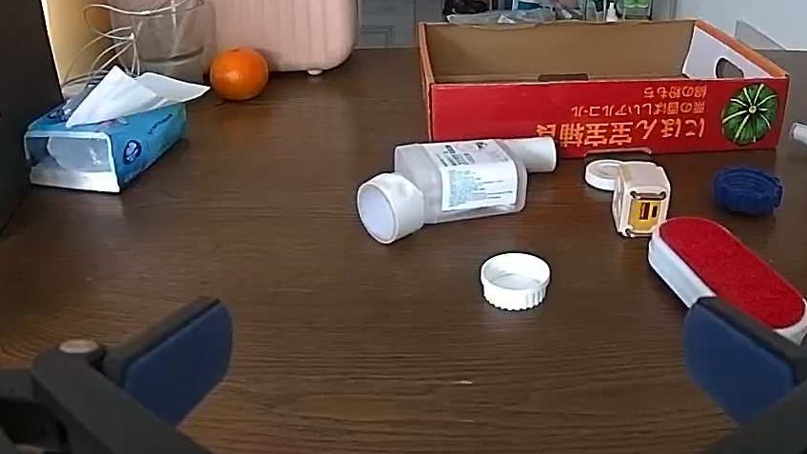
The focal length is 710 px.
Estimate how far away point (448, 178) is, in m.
0.49
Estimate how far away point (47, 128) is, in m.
0.54
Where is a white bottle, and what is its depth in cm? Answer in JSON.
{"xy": [436, 184], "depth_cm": 49.0}
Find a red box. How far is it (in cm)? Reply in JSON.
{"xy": [589, 85], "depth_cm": 58.4}
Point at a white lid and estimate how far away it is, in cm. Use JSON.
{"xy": [515, 278], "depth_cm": 42.8}
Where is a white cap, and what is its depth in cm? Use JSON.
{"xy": [388, 201], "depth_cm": 46.8}
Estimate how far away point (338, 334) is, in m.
0.39
